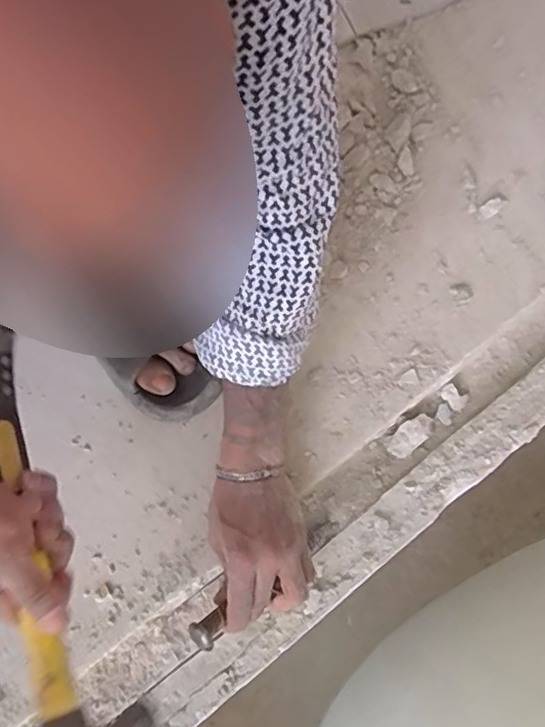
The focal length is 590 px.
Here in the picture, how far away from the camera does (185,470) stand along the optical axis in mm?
556

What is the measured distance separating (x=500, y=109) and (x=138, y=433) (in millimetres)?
516

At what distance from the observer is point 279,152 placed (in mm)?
341

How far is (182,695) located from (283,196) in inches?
17.94

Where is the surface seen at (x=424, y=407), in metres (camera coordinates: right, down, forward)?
(0.162, 0.049, 0.630)

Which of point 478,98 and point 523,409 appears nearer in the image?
point 523,409

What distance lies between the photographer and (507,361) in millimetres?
651

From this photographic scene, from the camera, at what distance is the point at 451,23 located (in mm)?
717

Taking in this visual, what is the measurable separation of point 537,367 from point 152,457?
40.8cm

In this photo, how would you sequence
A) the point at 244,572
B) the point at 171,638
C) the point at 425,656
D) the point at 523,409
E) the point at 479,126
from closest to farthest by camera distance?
the point at 244,572 → the point at 171,638 → the point at 523,409 → the point at 479,126 → the point at 425,656

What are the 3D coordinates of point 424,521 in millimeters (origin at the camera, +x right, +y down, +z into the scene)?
(151, 158, 574)

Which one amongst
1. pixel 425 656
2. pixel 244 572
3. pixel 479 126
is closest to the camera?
pixel 244 572

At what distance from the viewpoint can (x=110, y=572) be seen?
1.733 feet

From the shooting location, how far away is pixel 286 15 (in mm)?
269

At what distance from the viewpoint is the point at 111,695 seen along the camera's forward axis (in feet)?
1.736

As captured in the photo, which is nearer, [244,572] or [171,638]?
[244,572]

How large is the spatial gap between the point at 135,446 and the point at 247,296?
8.84 inches

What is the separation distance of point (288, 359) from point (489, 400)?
11.59 inches

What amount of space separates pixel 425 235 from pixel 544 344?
0.593 ft

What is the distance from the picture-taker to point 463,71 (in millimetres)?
696

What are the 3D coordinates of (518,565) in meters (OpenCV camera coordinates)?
(0.827, 0.682, 1.927)

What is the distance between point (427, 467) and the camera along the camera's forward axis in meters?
0.593

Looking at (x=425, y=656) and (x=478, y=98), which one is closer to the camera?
(x=478, y=98)
